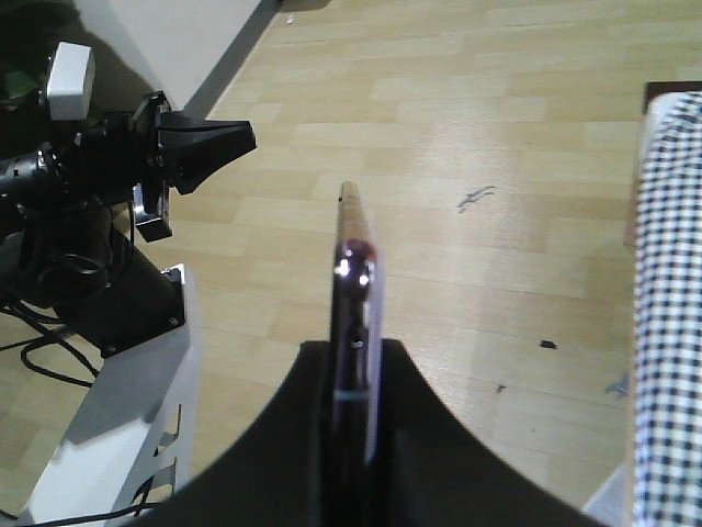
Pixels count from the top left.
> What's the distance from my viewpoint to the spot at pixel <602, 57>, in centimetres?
I'd estimate 178.5 centimetres.
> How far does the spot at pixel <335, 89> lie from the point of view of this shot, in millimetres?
That's 2087 millimetres.
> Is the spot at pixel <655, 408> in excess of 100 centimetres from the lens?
No.
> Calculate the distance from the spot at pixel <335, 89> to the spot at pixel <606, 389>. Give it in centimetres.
My estimate is 143.4 centimetres.
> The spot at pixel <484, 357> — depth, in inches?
49.3 inches, roughly.
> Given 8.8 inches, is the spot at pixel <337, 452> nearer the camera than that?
Yes.
